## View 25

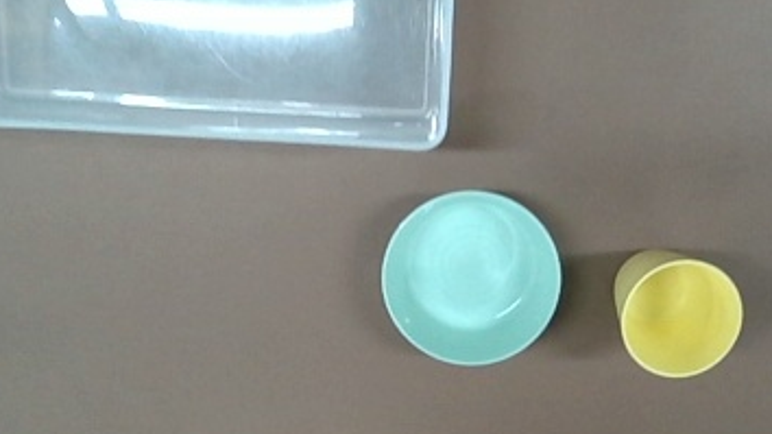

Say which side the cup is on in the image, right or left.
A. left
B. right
B
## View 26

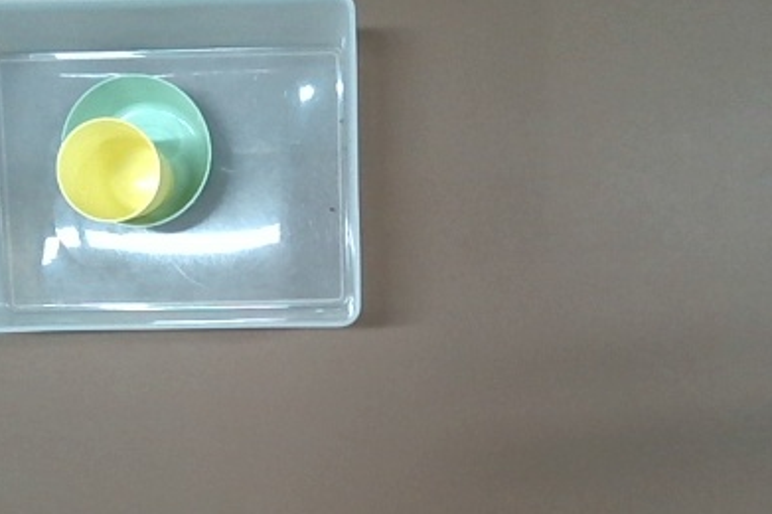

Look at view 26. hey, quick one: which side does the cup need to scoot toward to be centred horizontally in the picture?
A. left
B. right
B
